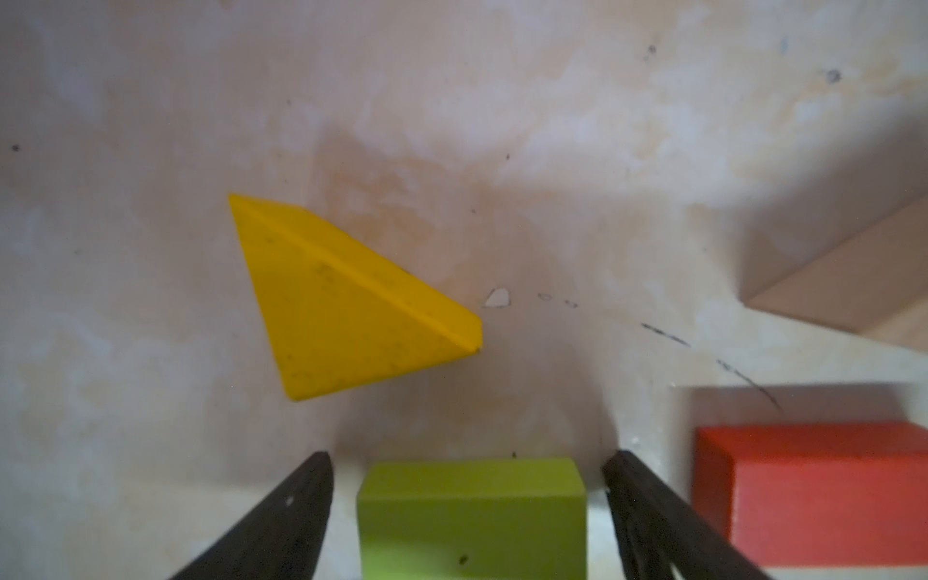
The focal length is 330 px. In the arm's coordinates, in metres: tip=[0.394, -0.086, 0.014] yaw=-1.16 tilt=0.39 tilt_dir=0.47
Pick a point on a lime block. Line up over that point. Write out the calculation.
Lime block: at (472, 516)
Spot straight below the gripper: (469, 471)
Error right in the picture ≈ 0.001 m
Error up in the picture ≈ -0.005 m
Picture right, in the arm's axes = (cos(yaw), sin(yaw)) = (cos(-1.16), sin(-1.16)) = (0.399, -0.917)
Picture up, in the arm's axes = (-sin(yaw), cos(yaw)) = (0.917, 0.399)
Move = error right × picture right + error up × picture up = 0.001 × (0.399, -0.917) + (-0.005) × (0.917, 0.399) = (-0.004, -0.003) m
New position = tip + move = (0.394, -0.086) + (-0.004, -0.003) = (0.390, -0.089) m
Length of the move = √((-0.004)² + (-0.003)²) = 0.005 m
Lined up already (within 0.02 m)? 0.005 < 0.02, so yes
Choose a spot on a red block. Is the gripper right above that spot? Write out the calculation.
Red block: at (814, 488)
Spot straight below the gripper: (469, 471)
Error right in the picture ≈ 0.086 m
Error up in the picture ≈ 0.004 m
Picture right, in the arm's axes = (cos(yaw), sin(yaw)) = (cos(-1.16), sin(-1.16)) = (0.399, -0.917)
Picture up, in the arm's axes = (-sin(yaw), cos(yaw)) = (0.917, 0.399)
Move = error right × picture right + error up × picture up = 0.086 × (0.399, -0.917) + 0.004 × (0.917, 0.399) = (0.038, -0.077) m
New position = tip + move = (0.394, -0.086) + (0.038, -0.077) = (0.432, -0.163) m
Length of the move = √(0.038² + (-0.077)²) = 0.086 m
Lined up (within 0.02 m)? 0.086 ≥ 0.02, so no
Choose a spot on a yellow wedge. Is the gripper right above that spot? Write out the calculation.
Yellow wedge: at (345, 300)
Spot straight below the gripper: (469, 471)
Error right in the picture ≈ -0.024 m
Error up in the picture ≈ 0.051 m
Picture right, in the arm's axes = (cos(yaw), sin(yaw)) = (cos(-1.16), sin(-1.16)) = (0.399, -0.917)
Picture up, in the arm's axes = (-sin(yaw), cos(yaw)) = (0.917, 0.399)
Move = error right × picture right + error up × picture up = -0.024 × (0.399, -0.917) + 0.051 × (0.917, 0.399) = (0.037, 0.042) m
New position = tip + move = (0.394, -0.086) + (0.037, 0.042) = (0.431, -0.044) m
Length of the move = √(0.037² + 0.042²) = 0.056 m
Lined up (within 0.02 m)? 0.056 ≥ 0.02, so no
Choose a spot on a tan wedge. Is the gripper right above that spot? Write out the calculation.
Tan wedge: at (844, 280)
Spot straight below the gripper: (469, 471)
Error right in the picture ≈ 0.086 m
Error up in the picture ≈ 0.053 m
Picture right, in the arm's axes = (cos(yaw), sin(yaw)) = (cos(-1.16), sin(-1.16)) = (0.399, -0.917)
Picture up, in the arm's axes = (-sin(yaw), cos(yaw)) = (0.917, 0.399)
Move = error right × picture right + error up × picture up = 0.086 × (0.399, -0.917) + 0.053 × (0.917, 0.399) = (0.083, -0.058) m
New position = tip + move = (0.394, -0.086) + (0.083, -0.058) = (0.477, -0.144) m
Length of the move = √(0.083² + (-0.058)²) = 0.101 m
Lined up (within 0.02 m)? 0.101 ≥ 0.02, so no
